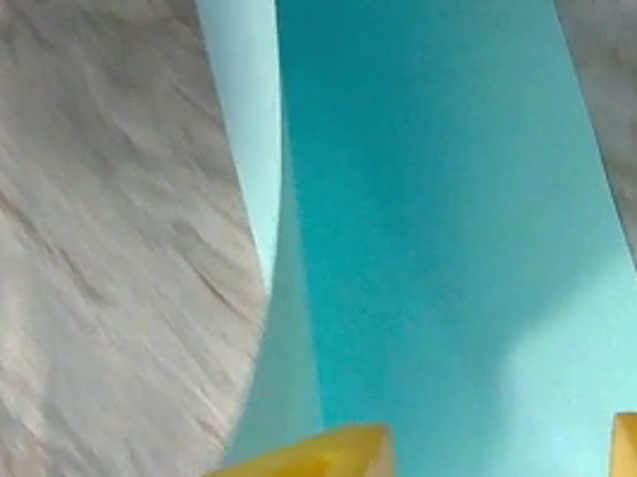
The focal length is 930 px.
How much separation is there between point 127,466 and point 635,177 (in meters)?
0.285

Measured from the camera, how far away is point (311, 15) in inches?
7.82

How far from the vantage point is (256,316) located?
0.864ft

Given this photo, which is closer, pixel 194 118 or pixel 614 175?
pixel 614 175

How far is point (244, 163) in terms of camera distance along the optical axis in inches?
9.52

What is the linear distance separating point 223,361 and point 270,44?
110mm

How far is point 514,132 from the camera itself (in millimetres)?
162

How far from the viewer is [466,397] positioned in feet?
0.653

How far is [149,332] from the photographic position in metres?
0.326

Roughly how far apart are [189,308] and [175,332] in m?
0.017

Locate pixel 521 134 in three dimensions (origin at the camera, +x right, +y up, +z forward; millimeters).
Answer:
(36, 18, 161)

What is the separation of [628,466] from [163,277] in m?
0.233

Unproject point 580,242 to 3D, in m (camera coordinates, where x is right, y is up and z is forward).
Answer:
(0.045, -0.001, 0.158)

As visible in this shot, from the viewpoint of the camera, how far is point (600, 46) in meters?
0.140

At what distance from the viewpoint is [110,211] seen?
0.320 m

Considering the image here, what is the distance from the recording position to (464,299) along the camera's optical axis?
7.46 inches

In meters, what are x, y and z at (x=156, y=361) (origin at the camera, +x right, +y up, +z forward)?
(-0.051, -0.039, 0.329)

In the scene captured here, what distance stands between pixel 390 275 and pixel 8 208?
0.241 metres

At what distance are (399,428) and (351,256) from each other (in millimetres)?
42
